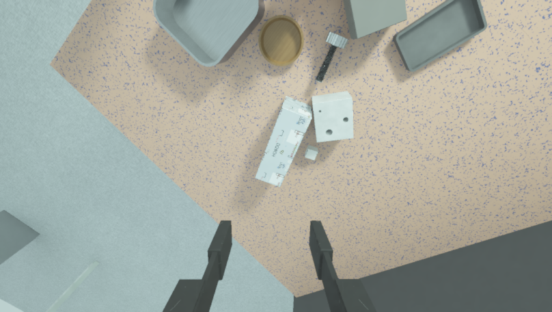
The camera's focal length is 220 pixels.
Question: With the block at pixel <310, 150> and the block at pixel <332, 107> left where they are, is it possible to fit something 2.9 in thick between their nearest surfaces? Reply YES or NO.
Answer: NO

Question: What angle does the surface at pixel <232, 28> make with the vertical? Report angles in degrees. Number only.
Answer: 90

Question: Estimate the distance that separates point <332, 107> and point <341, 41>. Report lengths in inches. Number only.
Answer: 4.4

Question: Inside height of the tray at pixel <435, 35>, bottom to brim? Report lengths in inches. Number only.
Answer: 0.5

